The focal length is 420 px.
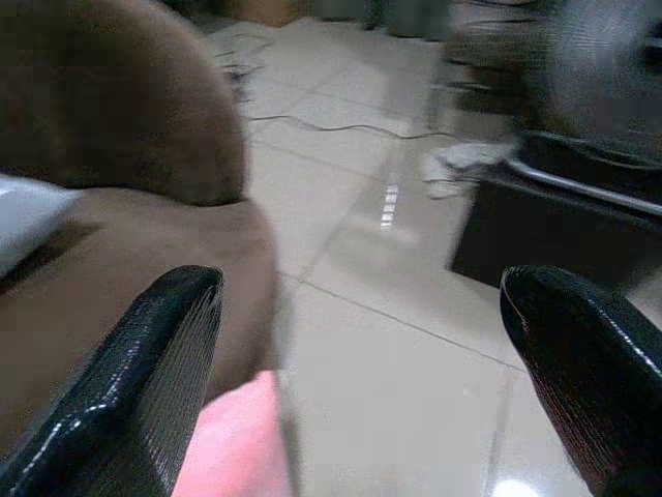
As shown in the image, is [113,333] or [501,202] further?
[501,202]

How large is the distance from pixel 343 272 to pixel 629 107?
2.257ft

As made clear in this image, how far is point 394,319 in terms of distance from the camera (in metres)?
0.997

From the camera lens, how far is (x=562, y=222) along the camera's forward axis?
2.900 feet

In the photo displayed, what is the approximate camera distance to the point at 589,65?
0.776 meters

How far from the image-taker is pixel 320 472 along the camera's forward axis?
29.93 inches

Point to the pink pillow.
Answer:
(240,448)

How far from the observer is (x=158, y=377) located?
0.064m

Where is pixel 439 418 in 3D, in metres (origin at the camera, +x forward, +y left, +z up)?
(0.831, -0.213, -0.341)

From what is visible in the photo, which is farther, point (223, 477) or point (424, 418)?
point (424, 418)

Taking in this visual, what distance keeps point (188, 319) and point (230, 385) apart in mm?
552

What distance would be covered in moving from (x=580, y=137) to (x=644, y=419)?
3.148 feet

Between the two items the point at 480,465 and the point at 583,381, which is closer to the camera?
the point at 583,381

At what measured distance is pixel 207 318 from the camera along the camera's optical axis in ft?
0.294

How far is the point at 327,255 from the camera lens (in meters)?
1.147

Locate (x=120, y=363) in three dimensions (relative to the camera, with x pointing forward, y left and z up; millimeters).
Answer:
(61, 30, -17)

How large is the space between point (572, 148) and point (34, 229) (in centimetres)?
101.1

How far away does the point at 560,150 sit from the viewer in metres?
0.945
